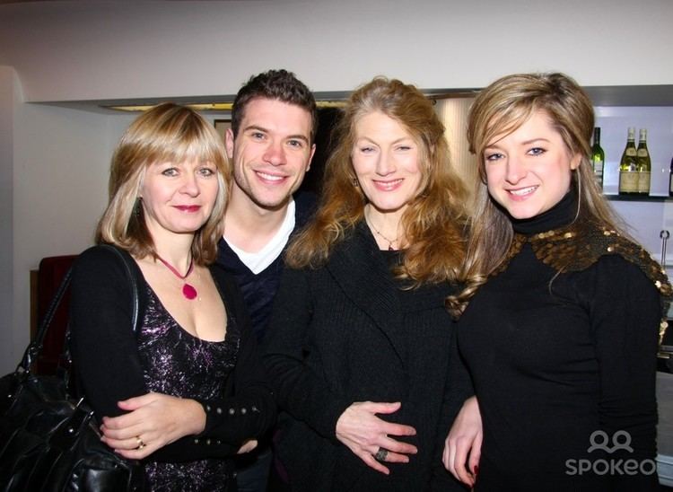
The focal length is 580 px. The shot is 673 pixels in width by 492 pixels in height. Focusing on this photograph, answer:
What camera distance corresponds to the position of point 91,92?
4.04m

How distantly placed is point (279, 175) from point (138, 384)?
0.96 meters

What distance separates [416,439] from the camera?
65.1 inches

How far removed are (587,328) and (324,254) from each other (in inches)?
31.9

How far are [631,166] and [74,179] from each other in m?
4.14

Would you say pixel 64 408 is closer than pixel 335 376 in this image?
Yes

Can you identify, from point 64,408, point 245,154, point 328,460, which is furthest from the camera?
point 245,154

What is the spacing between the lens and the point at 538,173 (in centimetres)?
146

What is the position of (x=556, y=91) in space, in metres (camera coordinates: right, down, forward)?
(0.55, -0.39, 1.46)

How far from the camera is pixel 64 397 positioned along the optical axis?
1.40 m

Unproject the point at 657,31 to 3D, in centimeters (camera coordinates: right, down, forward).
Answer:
(156, -104, 283)

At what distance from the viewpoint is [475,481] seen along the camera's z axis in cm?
156

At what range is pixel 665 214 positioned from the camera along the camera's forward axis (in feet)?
12.5

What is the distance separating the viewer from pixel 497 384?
4.83ft

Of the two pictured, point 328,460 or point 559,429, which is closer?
point 559,429

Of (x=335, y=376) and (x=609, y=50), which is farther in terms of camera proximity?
(x=609, y=50)

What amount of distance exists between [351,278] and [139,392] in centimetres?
69

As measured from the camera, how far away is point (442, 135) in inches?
76.5

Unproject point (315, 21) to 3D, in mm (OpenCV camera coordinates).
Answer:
(-123, -1311, 3395)

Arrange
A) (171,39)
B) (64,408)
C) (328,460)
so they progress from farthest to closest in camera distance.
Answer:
(171,39) → (328,460) → (64,408)

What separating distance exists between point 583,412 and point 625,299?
29 cm

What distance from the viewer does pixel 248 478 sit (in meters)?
2.26

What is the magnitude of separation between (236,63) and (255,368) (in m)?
2.39
